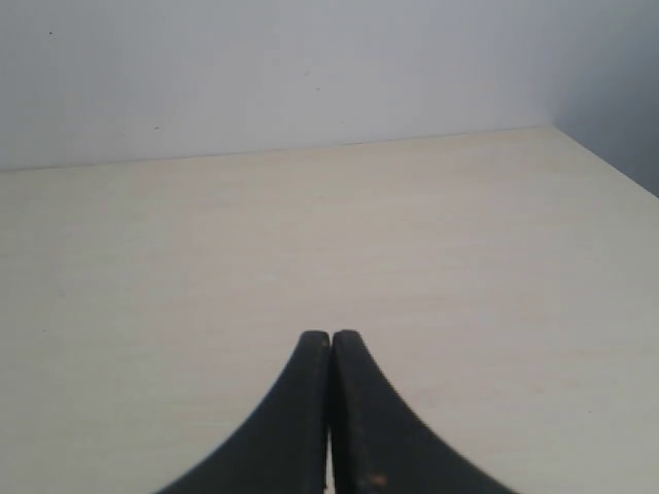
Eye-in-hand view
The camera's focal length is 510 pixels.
The range from the camera to pixel (x=507, y=429) is 0.324 m.
Subtracting the depth of pixel (x=431, y=373) from that of pixel (x=363, y=100) gives 0.319 m.
Pixel (x=559, y=83) lies at roughly 0.704 m from the camera.
